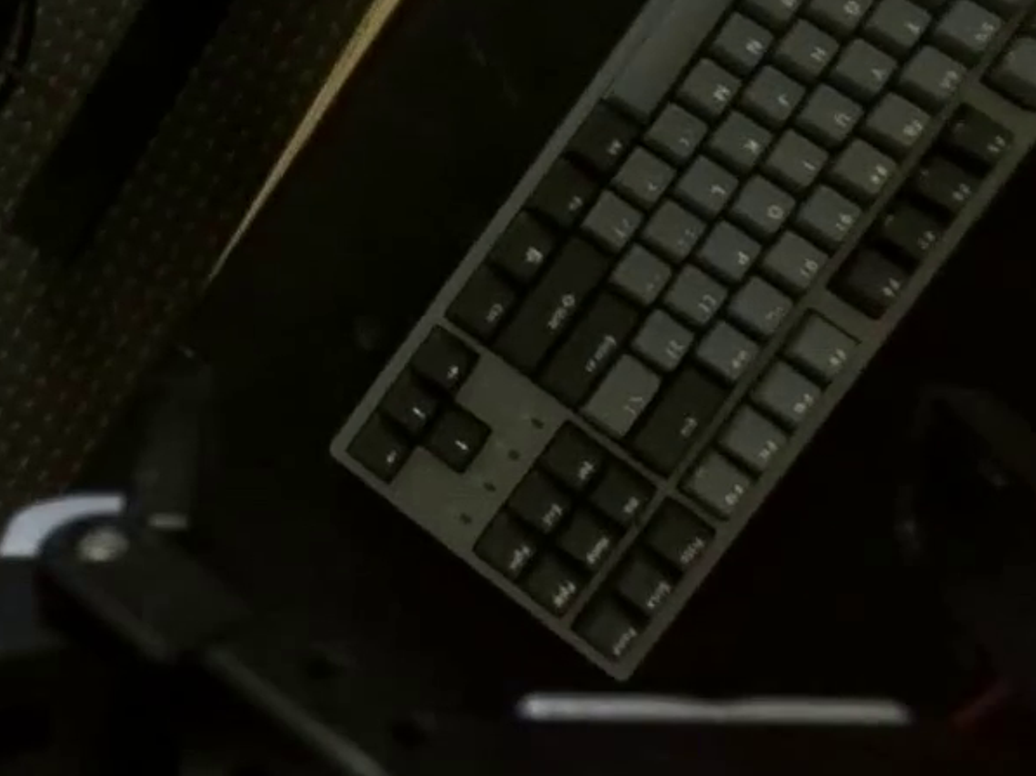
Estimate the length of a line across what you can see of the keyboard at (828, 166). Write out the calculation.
Actual span ~ 13.1 cm
Edges: (636, 23), (949, 256)
Apparent span = sqrt((949 - 636)**2 + (256 - 23)**2) = 390 px
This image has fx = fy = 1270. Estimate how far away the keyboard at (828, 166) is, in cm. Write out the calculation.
Distance from the camera = focal length * actual span / apparent span = 1270 * 13.1 / 390 = 42.7 cm
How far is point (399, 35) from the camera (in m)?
0.485
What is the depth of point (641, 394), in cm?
43.5
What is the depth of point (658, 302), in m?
0.440
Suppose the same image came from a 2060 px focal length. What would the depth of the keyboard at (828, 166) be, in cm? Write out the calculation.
Distance from the camera = focal length * actual span / apparent span = 2060 * 13.1 / 390 = 69.2 cm
